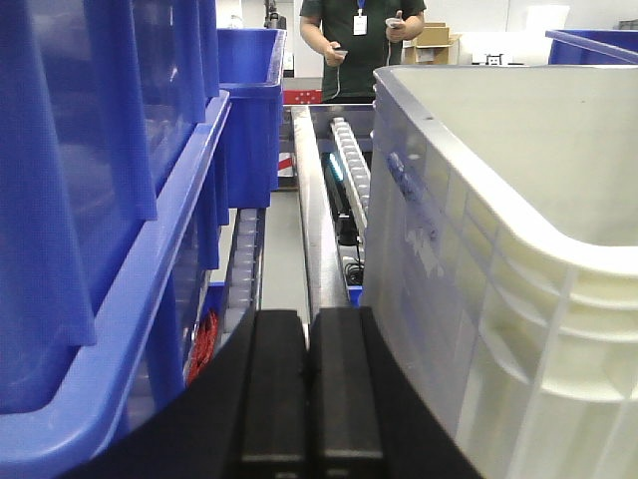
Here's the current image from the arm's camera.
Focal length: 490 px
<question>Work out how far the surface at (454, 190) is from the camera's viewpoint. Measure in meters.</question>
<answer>0.196</answer>
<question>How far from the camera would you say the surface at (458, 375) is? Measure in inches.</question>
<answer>8.2</answer>
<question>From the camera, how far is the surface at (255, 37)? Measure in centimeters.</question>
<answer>89.3</answer>
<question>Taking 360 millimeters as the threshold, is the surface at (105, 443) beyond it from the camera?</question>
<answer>no</answer>
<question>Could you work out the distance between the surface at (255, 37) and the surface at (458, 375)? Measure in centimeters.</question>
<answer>80.4</answer>
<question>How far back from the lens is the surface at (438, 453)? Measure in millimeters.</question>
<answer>70</answer>
